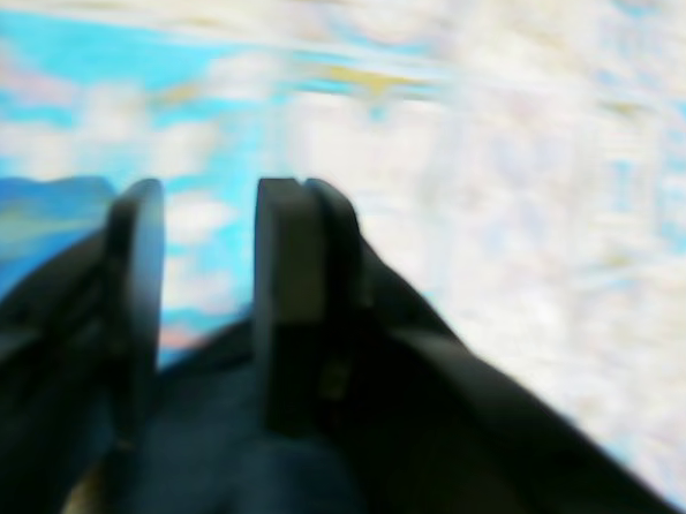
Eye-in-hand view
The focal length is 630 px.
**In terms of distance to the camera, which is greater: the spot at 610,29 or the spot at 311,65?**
the spot at 610,29

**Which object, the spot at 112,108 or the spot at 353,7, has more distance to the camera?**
the spot at 353,7

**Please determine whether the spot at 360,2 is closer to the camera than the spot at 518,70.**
yes

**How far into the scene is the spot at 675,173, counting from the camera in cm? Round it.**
~38 centimeters

